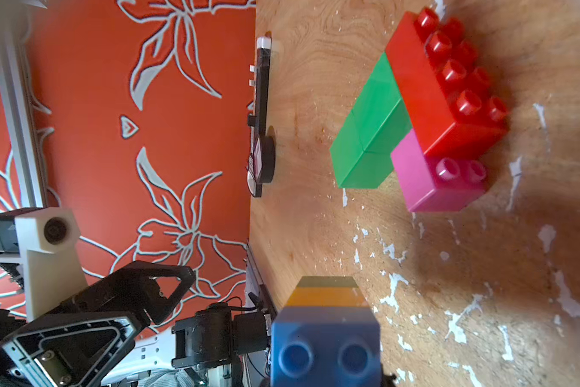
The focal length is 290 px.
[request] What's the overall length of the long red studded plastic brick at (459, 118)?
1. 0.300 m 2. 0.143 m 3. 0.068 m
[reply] 3
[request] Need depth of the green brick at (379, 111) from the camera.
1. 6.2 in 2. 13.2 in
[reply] 1
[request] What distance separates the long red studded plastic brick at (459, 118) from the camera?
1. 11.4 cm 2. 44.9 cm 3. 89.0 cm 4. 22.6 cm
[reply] 1
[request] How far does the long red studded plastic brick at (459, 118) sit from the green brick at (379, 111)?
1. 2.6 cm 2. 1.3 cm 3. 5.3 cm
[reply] 3
